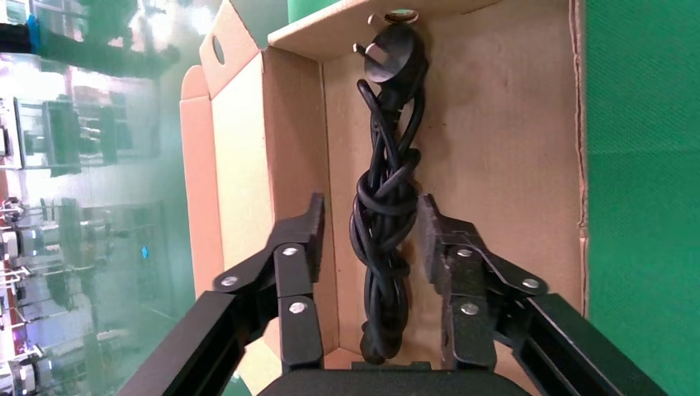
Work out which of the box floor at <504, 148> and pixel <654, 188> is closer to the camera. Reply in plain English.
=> Between the box floor at <504, 148> and pixel <654, 188>, the one closer to the camera is pixel <654, 188>.
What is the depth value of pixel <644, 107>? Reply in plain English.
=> From where the picture was taken, pixel <644, 107> is about 0.155 meters away.
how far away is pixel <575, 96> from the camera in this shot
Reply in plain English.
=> In this image, the depth of pixel <575, 96> is roughly 0.168 meters.
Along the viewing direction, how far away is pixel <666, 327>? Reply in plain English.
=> The photo places pixel <666, 327> at a depth of 0.160 meters.
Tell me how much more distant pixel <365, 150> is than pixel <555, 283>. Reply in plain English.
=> Seen from the camera, pixel <365, 150> lies further off than pixel <555, 283> by about 0.065 meters.
